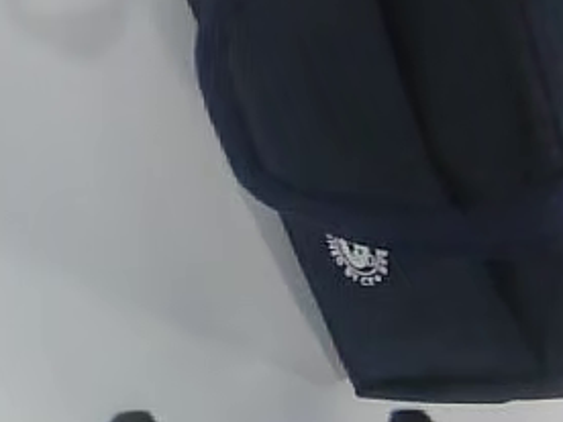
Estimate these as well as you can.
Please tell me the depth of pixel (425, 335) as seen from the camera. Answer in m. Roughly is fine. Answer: 0.34
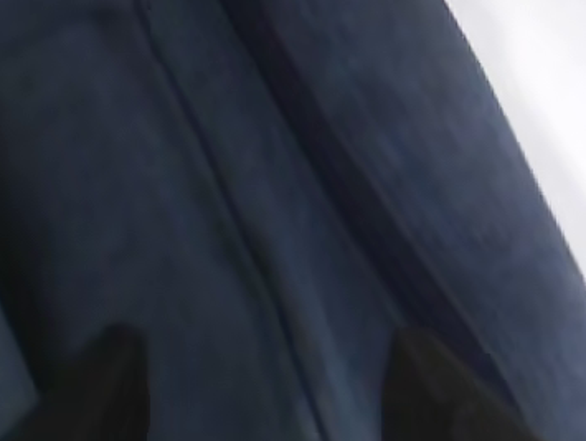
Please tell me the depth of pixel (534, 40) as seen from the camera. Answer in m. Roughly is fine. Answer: 0.48
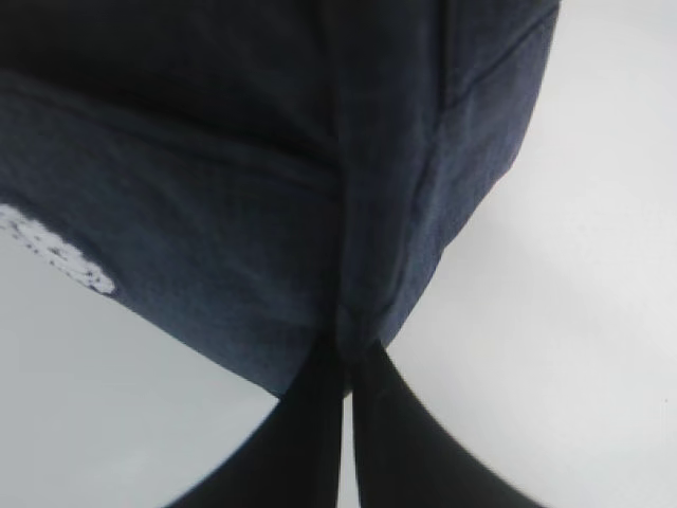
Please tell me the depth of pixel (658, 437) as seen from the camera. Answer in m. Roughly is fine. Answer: 0.19
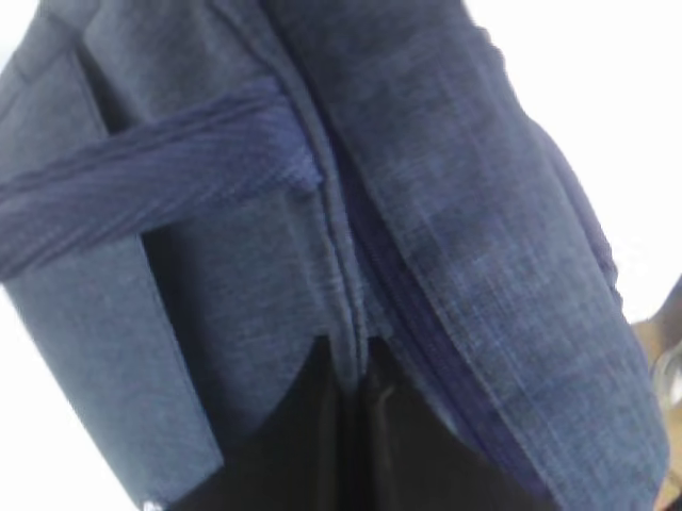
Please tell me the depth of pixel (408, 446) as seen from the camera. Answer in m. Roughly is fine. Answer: 0.08
